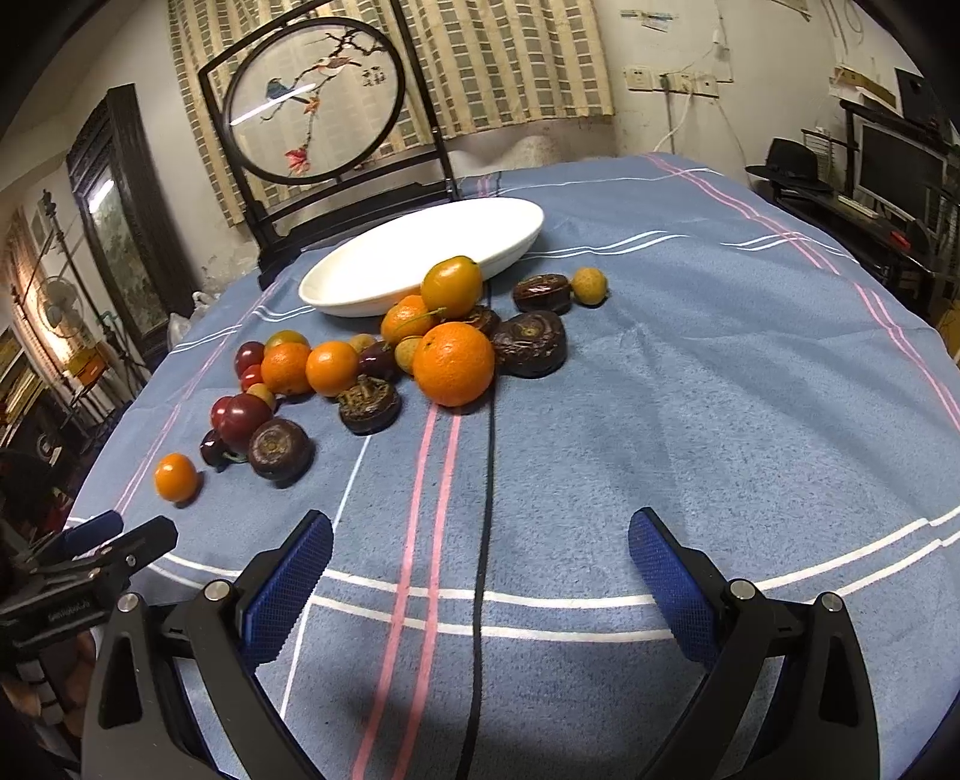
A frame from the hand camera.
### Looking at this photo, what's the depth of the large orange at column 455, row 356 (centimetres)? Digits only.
17.9

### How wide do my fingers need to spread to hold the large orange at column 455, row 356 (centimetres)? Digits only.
4.3

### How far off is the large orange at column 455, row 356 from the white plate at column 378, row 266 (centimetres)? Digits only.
26.8

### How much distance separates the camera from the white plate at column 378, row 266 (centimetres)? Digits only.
38.6

